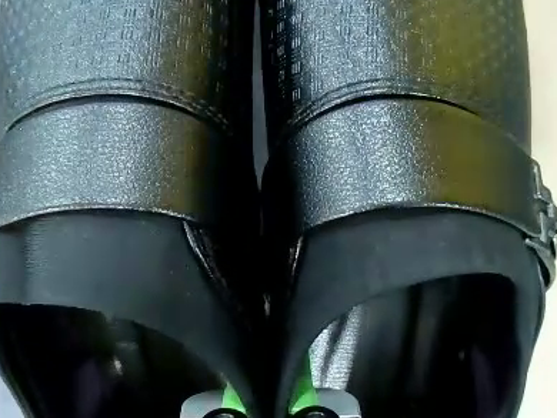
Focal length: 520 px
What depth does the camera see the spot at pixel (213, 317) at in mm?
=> 101 mm
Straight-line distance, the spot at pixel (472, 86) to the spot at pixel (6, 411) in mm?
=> 1584 mm
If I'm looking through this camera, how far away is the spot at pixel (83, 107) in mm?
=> 103 mm
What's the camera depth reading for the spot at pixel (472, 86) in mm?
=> 110 mm
